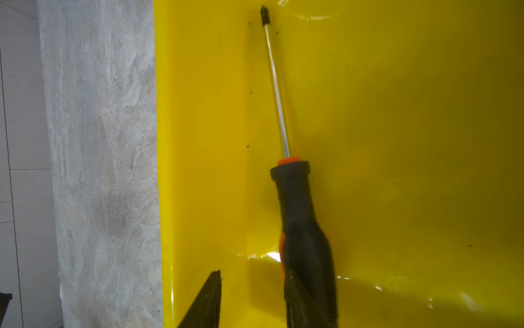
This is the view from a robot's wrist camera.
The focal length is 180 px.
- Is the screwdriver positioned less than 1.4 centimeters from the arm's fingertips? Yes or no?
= no
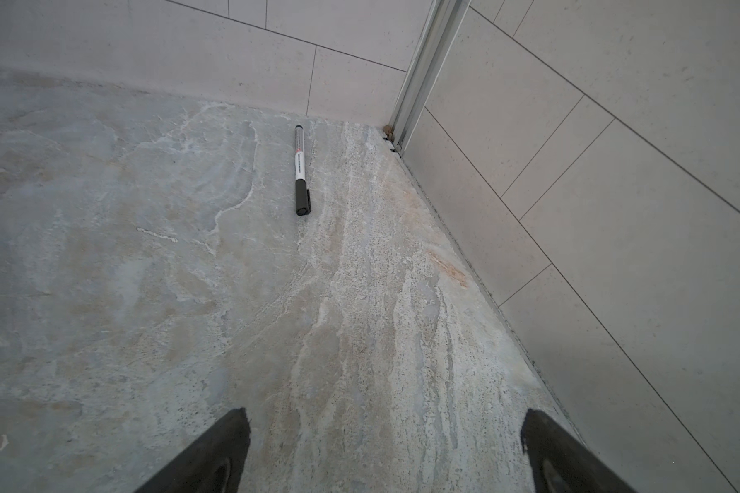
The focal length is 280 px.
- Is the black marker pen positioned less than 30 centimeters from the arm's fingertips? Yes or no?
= yes
